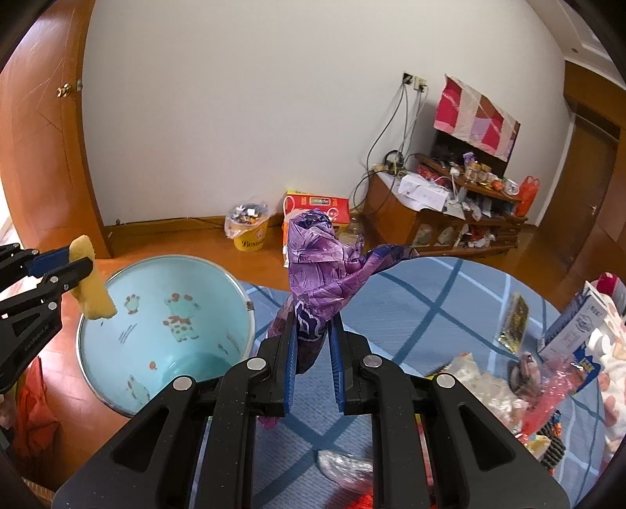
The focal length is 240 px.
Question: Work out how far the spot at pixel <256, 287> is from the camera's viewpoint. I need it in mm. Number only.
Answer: 580

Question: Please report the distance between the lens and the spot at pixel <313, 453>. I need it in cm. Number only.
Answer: 13.2

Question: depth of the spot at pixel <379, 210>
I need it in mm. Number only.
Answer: 1392

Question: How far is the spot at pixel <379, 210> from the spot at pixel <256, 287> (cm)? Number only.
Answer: 104.1

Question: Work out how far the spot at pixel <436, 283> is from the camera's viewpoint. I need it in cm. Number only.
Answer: 30.4

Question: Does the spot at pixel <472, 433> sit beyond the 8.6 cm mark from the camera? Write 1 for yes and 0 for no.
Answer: 0

